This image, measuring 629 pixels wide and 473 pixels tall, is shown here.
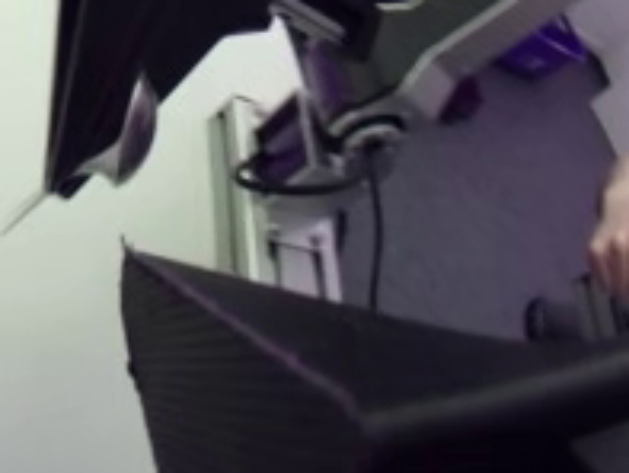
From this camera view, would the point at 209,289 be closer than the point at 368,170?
Yes

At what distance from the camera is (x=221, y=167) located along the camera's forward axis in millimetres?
527

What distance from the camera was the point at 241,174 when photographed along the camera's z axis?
502 millimetres

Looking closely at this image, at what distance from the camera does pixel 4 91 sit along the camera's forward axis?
0.442 metres

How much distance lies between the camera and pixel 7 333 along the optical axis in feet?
1.248

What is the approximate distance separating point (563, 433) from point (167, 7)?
0.179 meters

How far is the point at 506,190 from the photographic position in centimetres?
248.8

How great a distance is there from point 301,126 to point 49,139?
297 millimetres

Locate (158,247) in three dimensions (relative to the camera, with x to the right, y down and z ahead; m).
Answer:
(-0.104, 0.007, 0.477)

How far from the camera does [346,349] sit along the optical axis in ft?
0.213

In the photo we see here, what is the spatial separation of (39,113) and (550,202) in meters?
2.509

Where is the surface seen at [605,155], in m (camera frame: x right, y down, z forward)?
(1.468, -0.300, 3.381)

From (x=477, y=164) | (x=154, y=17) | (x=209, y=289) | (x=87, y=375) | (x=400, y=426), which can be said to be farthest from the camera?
(x=477, y=164)

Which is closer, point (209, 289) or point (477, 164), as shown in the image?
point (209, 289)

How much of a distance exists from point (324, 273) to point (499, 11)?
218 mm

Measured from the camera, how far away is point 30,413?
372 millimetres

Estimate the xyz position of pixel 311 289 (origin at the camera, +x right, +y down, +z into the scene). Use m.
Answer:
(-0.001, 0.036, 0.502)

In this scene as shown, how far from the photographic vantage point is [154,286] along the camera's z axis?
94 mm

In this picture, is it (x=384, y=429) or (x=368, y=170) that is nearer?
(x=384, y=429)

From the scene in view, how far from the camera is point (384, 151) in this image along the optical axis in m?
0.469

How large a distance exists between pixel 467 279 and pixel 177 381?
2.066m

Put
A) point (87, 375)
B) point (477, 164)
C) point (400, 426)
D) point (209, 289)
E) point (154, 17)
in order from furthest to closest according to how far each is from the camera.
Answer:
point (477, 164) > point (87, 375) > point (154, 17) > point (209, 289) > point (400, 426)

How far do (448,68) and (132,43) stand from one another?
0.268 m
